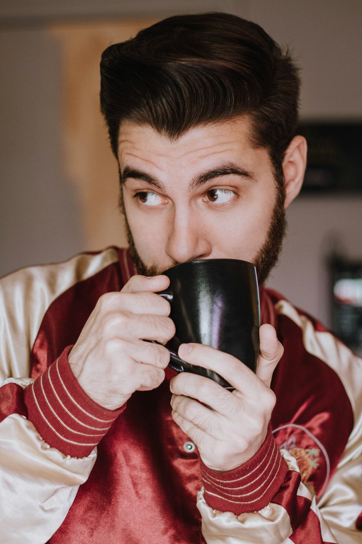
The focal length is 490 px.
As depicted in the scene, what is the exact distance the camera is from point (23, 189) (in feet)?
8.53

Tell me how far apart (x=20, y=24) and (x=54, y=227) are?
3.52 ft

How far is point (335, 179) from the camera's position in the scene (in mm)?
2650

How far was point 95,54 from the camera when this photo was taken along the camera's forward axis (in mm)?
2521

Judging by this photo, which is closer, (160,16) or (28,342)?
(28,342)

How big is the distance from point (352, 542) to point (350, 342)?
1.78 metres

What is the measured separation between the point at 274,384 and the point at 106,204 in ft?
5.78

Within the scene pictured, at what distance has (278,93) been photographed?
101 centimetres

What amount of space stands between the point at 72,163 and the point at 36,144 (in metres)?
0.21

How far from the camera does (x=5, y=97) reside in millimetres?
2564

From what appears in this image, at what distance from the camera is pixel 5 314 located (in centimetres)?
95

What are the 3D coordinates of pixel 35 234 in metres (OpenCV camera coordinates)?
(-0.77, -0.20, 2.61)

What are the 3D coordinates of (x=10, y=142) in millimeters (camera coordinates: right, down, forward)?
(-895, -679, 2576)

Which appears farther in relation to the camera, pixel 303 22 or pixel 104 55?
pixel 303 22

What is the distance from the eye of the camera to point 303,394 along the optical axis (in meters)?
1.03

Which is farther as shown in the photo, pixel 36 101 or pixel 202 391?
pixel 36 101

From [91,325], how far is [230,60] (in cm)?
56

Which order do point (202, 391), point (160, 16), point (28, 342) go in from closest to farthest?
1. point (202, 391)
2. point (28, 342)
3. point (160, 16)

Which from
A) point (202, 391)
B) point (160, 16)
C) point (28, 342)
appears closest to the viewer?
point (202, 391)

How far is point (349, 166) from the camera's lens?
2633 millimetres

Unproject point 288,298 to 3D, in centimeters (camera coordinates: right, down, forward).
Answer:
(60, 15, 275)

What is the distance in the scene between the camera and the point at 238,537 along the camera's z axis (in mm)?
705

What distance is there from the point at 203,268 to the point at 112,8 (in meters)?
2.33
